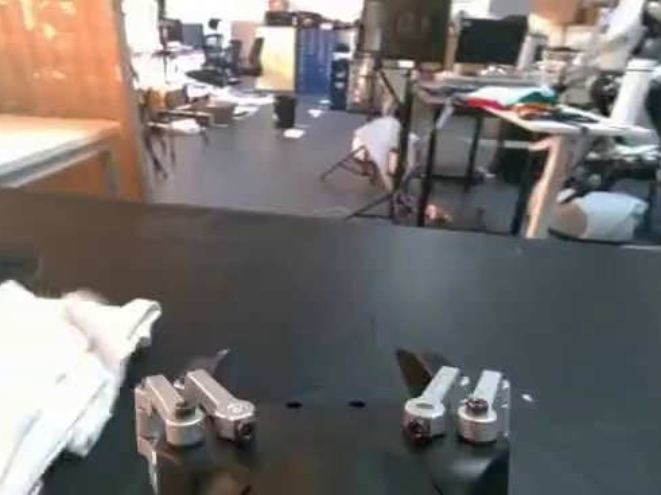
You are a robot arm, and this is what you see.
How much distance separates the camera from point column 146, row 191?
A) 47.0 inches
B) 22.6 inches
A
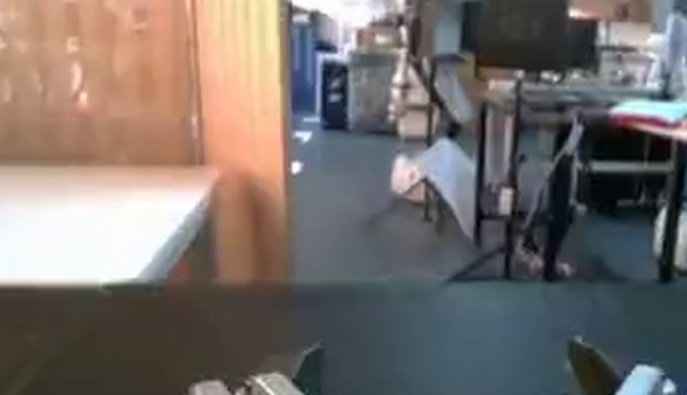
How much distance separates the camera from point column 458, row 383?
A) 20.0 inches
B) 9.6 inches
A
